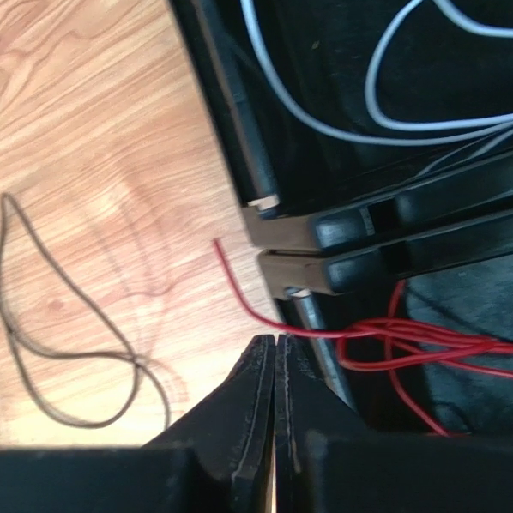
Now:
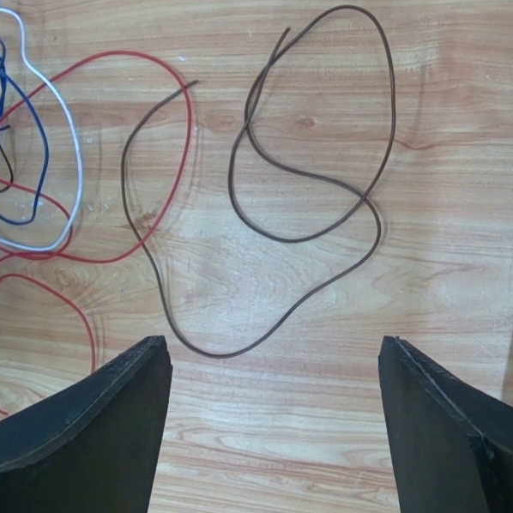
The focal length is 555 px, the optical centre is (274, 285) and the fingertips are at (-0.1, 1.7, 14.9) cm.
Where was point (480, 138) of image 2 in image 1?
[212, 259]
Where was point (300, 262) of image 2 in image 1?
[123, 440]
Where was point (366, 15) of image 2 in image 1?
[47, 176]
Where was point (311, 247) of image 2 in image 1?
[124, 423]
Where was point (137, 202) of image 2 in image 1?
out of view
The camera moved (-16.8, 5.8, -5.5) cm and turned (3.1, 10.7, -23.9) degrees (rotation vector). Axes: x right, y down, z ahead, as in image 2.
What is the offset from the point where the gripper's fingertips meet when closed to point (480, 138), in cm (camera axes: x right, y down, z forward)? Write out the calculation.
Match in image 1: (212, 259)
Lens distortion: small
Corrected for the turn = (212, 259) rotated by (-3.1, -10.7, 23.9) degrees = (117, 242)
Disparity in x = 117 - 480 = -363 px
Pixels from centre = 117 - 274 = -157 px
Depth = (focal length * move right - pixels from centre * move ahead) / disparity = (555 * (-16.8) - (-157) * (-5.5)) / (-363) = (-9324 - 863.5) / (-363) = -10187.5 / (-363) = 28.1 cm
Right of the camera = (x - centre x) * depth / focal length = (480 - 274) * 28.1 / 555 = 10.4 cm
Down from the camera = (y - centre y) * depth / focal length = (138 - 285) * 28.1 / 555 = -7.4 cm
From the fingertips = (right, down, depth) - fingertips = (10.4, -7.4, 28.1) - (-0.1, 1.7, 14.9) = (10.5, -9.1, 13.2) cm
Between the fingers? no
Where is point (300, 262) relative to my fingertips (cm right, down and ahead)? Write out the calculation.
Match in image 1: (123, 440)
Lens distortion: small
Corrected for the turn = (123, 440) rotated by (-3.1, -10.7, 23.9) degrees = (-59, 381)
Disparity in x = -59 - 300 = -359 px
Pixels from centre = -59 - 274 = -333 px
Depth = (focal length * move right - pixels from centre * move ahead) / disparity = (555 * (-16.8) - (-333) * (-5.5)) / (-359) = (-9324 - 1831.5) / (-359) = -11155.5 / (-359) = 31.1 cm
Right of the camera = (x - centre x) * depth / focal length = (300 - 274) * 31.1 / 555 = 1.5 cm
Down from the camera = (y - centre y) * depth / focal length = (262 - 285) * 31.1 / 555 = -1.3 cm
From the fingertips = (right, down, depth) - fingertips = (1.5, -1.3, 31.1) - (-0.1, 1.7, 14.9) = (1.6, -3.0, 16.2) cm
Between the fingers? no
